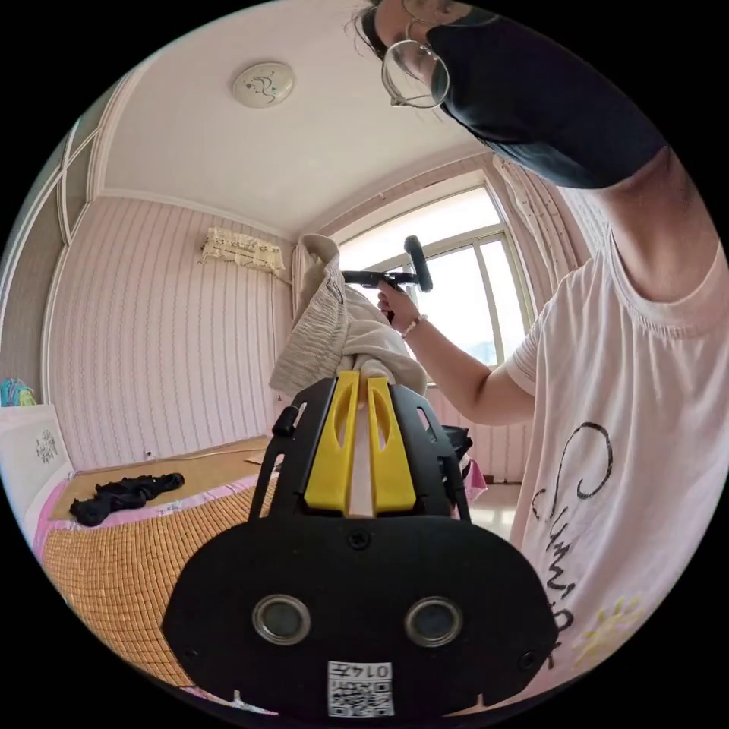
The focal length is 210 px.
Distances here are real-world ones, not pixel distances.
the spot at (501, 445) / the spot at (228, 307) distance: 346 centimeters.
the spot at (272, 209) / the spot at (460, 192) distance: 255 centimeters.
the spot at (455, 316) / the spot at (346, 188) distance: 222 centimeters.
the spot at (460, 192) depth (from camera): 200 centimeters.
